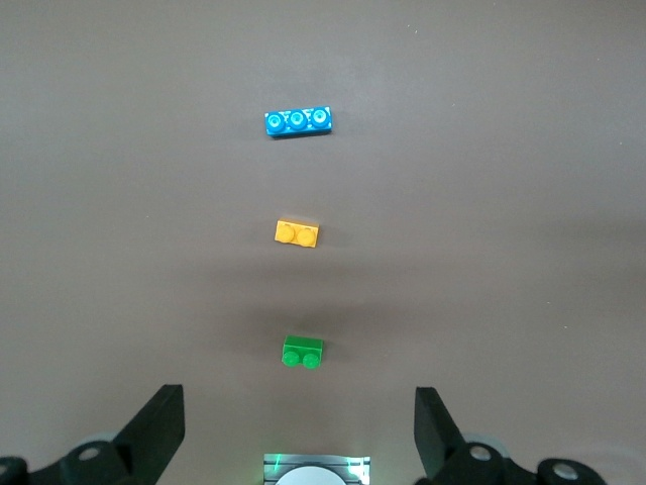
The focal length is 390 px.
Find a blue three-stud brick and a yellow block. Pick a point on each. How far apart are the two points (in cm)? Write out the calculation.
Blue three-stud brick: pixel (306, 120), depth ≈ 55.4 cm
Yellow block: pixel (297, 232), depth ≈ 59.5 cm
Difference in the image plane ≈ 15.8 cm
Depth difference = 59.5 - 55.4 = 4.1 cm
Total distance = √(difference in the image plane² + depth difference²) = √(15.8² + 4.1²) = 16.3 cm
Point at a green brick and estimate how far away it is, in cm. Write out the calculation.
Location: (304, 351)
Edges: (282, 350), (321, 354)
Size in pixels = √((321 - 282)² + (354 - 350)²) = 39 px
Real size ≈ 6.3 cm
Distance = focal length × real size / size in pixels = 390 × 6.3 / 39 = 63.0 cm
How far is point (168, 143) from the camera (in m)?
0.60
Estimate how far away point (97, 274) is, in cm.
64.8
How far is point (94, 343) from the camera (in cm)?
67.4
